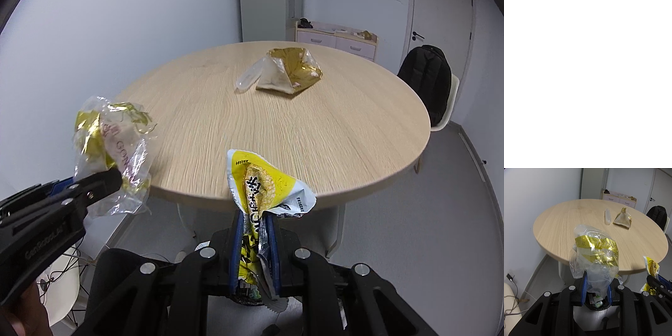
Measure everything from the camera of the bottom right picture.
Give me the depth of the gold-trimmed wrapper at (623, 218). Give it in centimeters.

Roughly 28.7 cm.

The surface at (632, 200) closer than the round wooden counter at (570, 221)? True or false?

False.

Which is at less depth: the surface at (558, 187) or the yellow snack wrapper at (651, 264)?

The yellow snack wrapper at (651, 264).

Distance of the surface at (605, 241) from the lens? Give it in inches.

Roughly 3.5 in.

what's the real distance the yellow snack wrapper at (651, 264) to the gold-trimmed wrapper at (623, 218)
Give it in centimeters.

Roughly 22.2 cm.

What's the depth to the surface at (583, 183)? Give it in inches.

Roughly 45.6 in.

